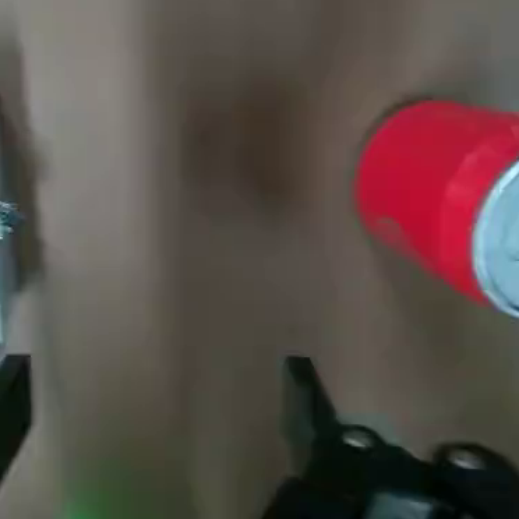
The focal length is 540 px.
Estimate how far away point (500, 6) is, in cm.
60.8
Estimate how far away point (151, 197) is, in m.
0.596
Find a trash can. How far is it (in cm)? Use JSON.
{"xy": [480, 221], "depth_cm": 44.9}
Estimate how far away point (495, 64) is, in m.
0.626
